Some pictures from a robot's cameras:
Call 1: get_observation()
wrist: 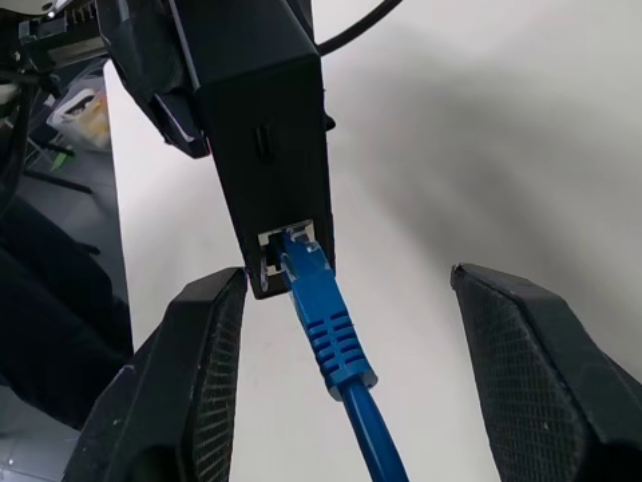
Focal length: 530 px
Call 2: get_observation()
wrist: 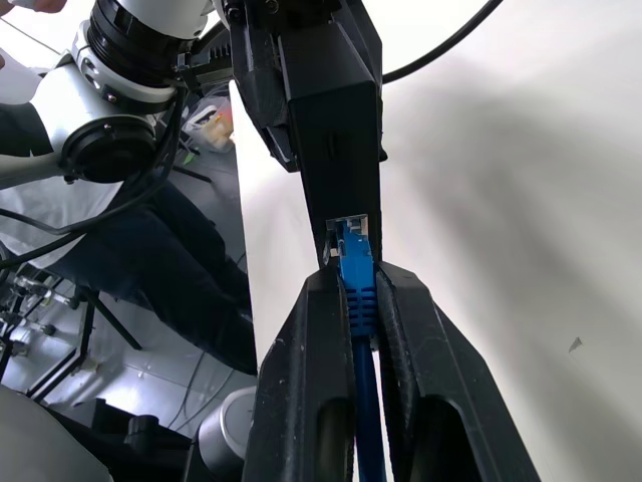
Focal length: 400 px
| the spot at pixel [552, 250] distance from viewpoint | 0.19 m |
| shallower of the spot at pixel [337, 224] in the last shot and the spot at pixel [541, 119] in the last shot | the spot at pixel [337, 224] in the last shot |
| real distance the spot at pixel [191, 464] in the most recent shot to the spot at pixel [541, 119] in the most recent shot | 0.40 m |
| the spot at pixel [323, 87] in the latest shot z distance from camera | 0.09 m |
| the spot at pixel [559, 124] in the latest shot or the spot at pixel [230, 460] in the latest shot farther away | the spot at pixel [230, 460] in the latest shot |
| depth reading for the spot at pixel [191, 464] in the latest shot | 0.36 m |
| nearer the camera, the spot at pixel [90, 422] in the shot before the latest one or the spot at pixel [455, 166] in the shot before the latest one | the spot at pixel [90, 422] in the shot before the latest one |
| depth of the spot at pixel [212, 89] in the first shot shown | 0.09 m |
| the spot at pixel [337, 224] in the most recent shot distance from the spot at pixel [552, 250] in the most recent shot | 0.14 m |
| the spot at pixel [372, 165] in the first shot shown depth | 0.27 m |
